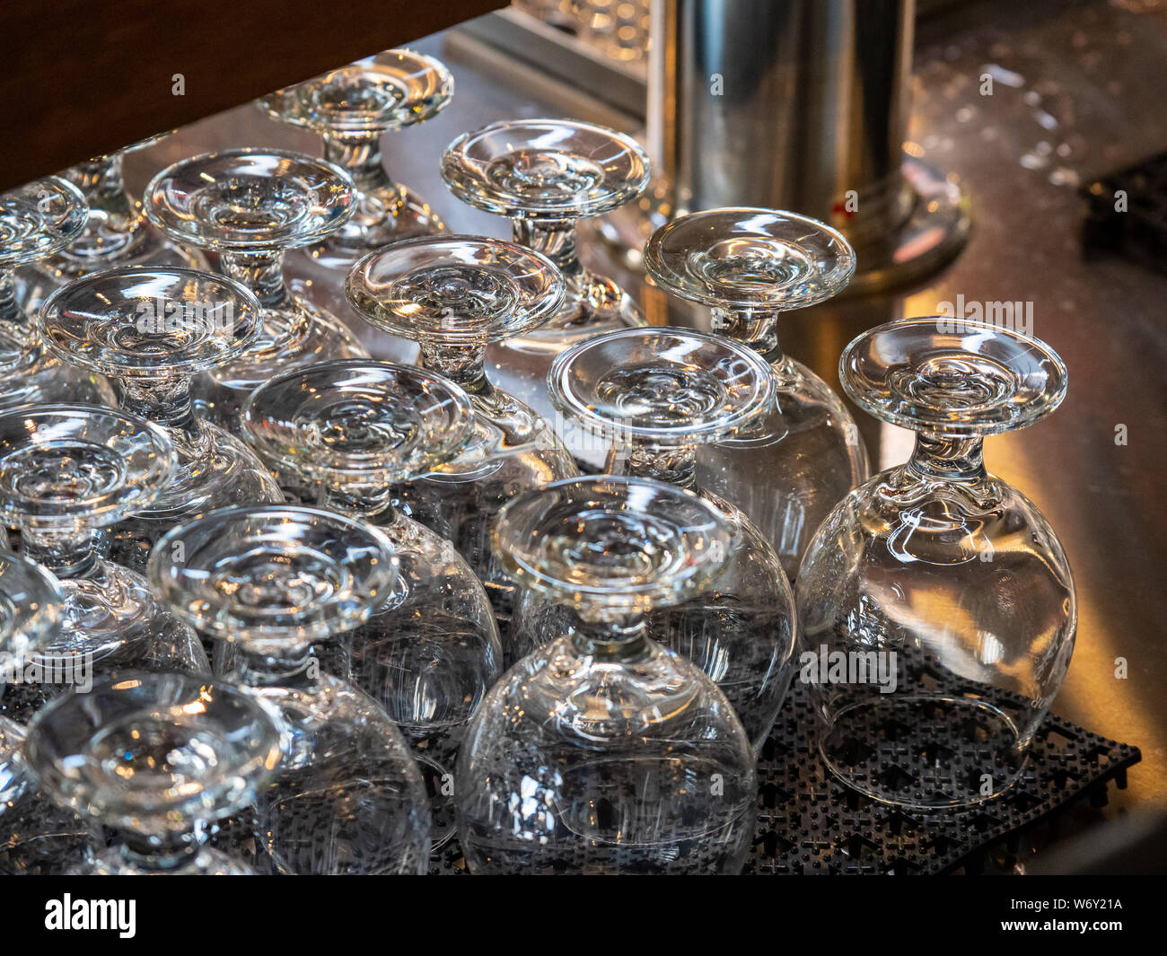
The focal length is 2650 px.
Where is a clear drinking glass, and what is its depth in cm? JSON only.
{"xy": [433, 580], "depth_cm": 80.2}
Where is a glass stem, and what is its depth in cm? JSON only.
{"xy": [156, 850], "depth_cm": 67.4}
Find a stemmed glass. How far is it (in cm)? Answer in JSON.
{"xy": [937, 574], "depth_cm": 82.8}
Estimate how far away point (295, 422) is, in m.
0.76
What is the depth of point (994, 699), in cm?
85.6
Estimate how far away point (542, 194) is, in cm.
90.6
